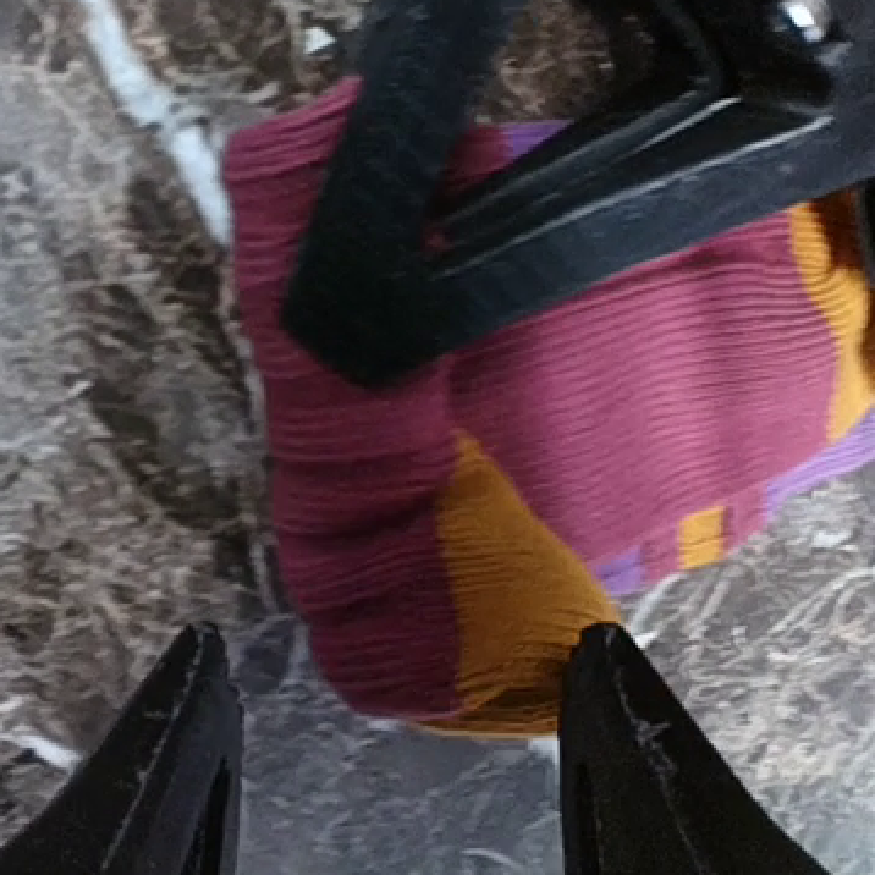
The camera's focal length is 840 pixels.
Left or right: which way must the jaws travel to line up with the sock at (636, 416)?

Right.

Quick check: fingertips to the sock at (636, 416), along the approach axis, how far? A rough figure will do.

2 inches.

